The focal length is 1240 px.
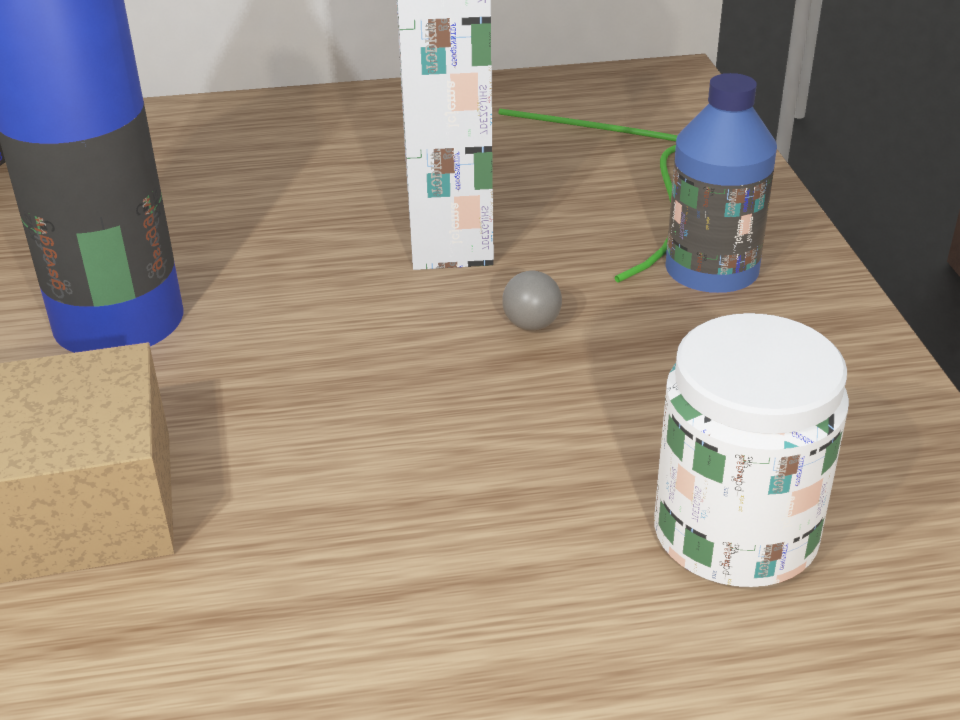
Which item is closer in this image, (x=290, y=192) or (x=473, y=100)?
(x=473, y=100)

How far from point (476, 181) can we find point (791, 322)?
0.296 metres

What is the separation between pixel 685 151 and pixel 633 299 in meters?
0.108

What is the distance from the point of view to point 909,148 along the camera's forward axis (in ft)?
8.752

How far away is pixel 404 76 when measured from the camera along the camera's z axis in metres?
0.806

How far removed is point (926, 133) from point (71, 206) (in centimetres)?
235.6

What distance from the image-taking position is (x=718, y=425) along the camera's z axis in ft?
1.939

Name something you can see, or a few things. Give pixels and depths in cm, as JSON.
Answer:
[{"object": "jar", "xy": [749, 448], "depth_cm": 58.5}, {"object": "ball", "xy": [532, 300], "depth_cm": 80.7}]

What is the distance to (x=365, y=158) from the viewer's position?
1035mm

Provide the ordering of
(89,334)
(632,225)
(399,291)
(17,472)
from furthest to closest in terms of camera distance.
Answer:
1. (632,225)
2. (399,291)
3. (89,334)
4. (17,472)

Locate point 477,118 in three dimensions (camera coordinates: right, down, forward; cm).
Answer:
(-0.2, -16.1, 82.8)

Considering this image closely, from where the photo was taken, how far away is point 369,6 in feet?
3.670

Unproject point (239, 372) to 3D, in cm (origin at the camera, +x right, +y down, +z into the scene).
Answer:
(-15.5, 0.8, 80.2)

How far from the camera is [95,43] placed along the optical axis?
2.310 ft

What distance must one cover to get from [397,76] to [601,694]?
72.3 cm

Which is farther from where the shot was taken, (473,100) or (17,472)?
(473,100)

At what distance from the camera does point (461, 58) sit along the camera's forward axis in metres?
0.802

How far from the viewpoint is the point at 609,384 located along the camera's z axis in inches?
30.92
